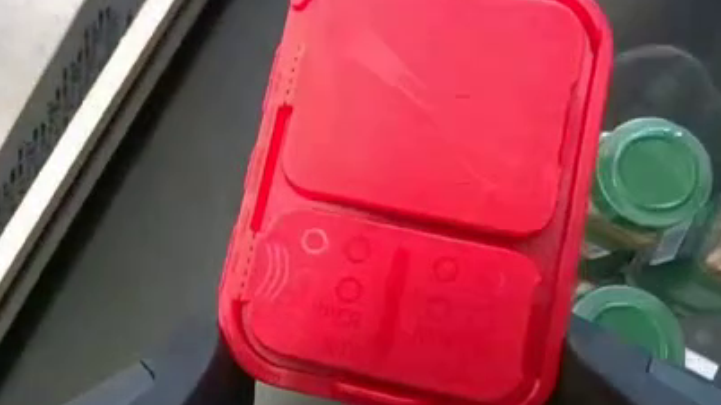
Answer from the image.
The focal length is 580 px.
Tell me the distance from the camera to the surface at column 268, row 266.

6.8 centimetres

How far apart, point to point, are the red spice box near column 420, row 190 and the surface at column 207, row 183?

29.6 centimetres

I'm checking: the red spice box near column 420, row 190 further than 4 centimetres from the camera? Yes or no?

yes

In this photo, does the surface at column 716, row 255 lie less than 20 centimetres from the point the shot was taken from? Yes or no?

no

Tell which is farther away: the surface at column 173, row 393 or the surface at column 212, row 18.

the surface at column 212, row 18

What's the z-distance of the surface at column 207, row 183 from the camera?

34.9 centimetres

